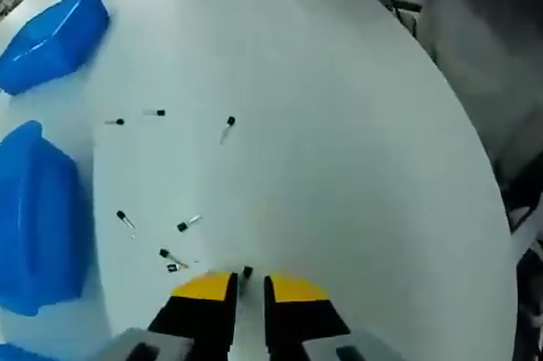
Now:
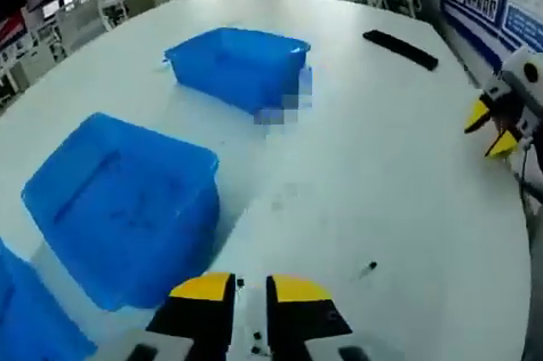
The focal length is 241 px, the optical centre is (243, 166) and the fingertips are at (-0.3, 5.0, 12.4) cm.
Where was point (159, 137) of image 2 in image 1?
[1, 145]
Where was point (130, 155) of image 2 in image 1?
out of view
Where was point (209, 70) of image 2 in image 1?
[26, 64]
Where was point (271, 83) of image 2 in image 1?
[79, 38]
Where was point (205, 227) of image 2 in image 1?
[69, 186]
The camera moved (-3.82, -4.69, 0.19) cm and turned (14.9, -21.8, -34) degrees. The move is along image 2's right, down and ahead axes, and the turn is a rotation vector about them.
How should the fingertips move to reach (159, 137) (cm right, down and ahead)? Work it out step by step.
In image 1: (1, 145)
Lens distortion: too large to triangulate
Depth ≈ 18.2 cm
Right of the camera ≈ -6.7 cm
Down from the camera ≈ -2.3 cm
Offset = (right, down, depth) - fingertips = (-6.7, -2.3, 18.2) - (-0.3, 5.0, 12.4) = (-6.4, -7.3, 5.8) cm
Between the fingers? no
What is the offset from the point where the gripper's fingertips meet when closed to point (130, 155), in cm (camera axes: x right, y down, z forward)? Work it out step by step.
In image 1: out of view, so can't triangulate
Depth ≈ 22.7 cm
Right of the camera ≈ -11.5 cm
Down from the camera ≈ -1.1 cm
Offset = (right, down, depth) - fingertips = (-11.5, -1.1, 22.7) - (-0.3, 5.0, 12.4) = (-11.2, -6.1, 10.3) cm
Between the fingers? no
